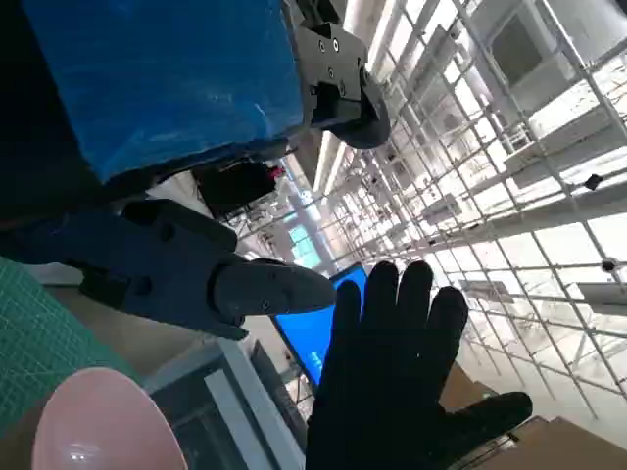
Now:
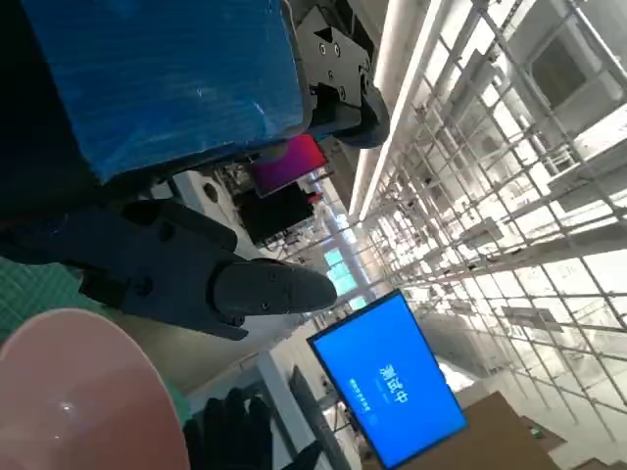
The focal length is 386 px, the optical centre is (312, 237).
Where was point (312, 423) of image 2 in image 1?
[274, 397]
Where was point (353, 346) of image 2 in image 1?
[314, 320]
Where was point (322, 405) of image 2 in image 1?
[285, 378]
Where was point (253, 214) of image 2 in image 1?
[213, 189]
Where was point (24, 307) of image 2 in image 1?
out of view
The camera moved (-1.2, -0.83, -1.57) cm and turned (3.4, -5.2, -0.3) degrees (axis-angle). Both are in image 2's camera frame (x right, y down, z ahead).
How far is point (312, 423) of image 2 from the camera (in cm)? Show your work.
Same point in image 1: (274, 397)
Lens distortion: small
With the camera's turn undone = (274, 397) rotated by (-3.4, 5.2, 0.3) degrees = (308, 424)
Parallax in x = 308 - 312 = -4 px, too small to triangulate
Depth ≈ 111.6 cm
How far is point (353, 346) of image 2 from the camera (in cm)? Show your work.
Same point in image 1: (314, 320)
Lens distortion: small
With the camera's turn undone = (314, 320) rotated by (-3.4, 5.2, 0.3) degrees = (349, 345)
Parallax in x = 349 - 353 = -4 px, too small to triangulate
Depth ≈ 118.1 cm
